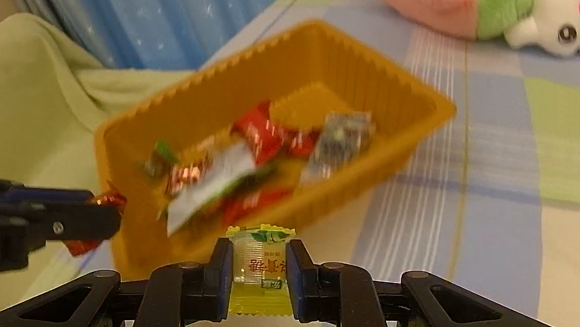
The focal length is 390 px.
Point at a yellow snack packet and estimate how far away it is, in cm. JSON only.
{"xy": [258, 277], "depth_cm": 12.8}
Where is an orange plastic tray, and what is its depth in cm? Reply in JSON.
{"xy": [312, 70], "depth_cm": 41.7}
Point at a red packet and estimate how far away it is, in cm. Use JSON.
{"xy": [238, 208], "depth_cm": 29.9}
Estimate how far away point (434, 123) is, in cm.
25.5
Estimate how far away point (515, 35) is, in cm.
37.4
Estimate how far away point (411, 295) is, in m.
0.079
